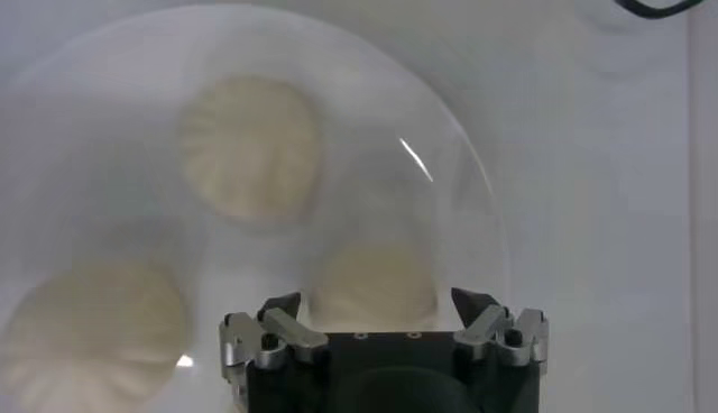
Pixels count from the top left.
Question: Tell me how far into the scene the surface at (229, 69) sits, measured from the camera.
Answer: Approx. 8.4 inches.

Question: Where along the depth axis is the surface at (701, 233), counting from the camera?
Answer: Approx. 12.6 inches.

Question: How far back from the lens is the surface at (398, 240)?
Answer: Approx. 9.7 inches.

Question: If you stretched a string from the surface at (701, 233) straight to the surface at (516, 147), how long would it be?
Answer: Approx. 7.7 inches.

